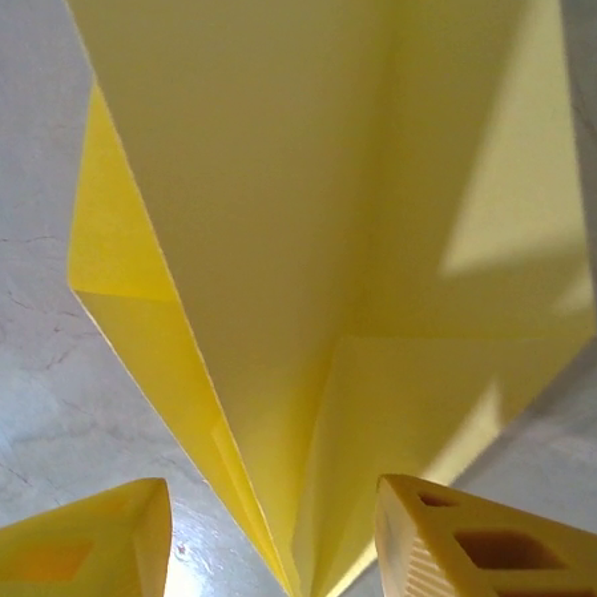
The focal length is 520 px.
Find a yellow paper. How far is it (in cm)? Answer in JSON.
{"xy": [338, 283], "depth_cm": 10.3}
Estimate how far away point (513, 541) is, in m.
0.070
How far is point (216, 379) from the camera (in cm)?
8.9
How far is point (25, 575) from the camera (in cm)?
7.1
